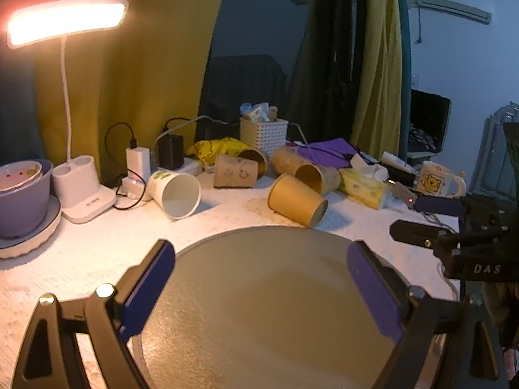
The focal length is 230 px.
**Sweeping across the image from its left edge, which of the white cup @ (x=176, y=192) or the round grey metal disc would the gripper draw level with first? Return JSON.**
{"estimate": "the white cup"}

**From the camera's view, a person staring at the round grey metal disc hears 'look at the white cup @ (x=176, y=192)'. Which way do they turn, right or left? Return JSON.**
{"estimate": "left"}

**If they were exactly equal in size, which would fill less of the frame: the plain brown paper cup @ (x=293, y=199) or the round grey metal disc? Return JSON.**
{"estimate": "the plain brown paper cup"}

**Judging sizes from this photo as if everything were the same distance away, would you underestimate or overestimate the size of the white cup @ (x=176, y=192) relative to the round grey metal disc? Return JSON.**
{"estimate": "underestimate"}

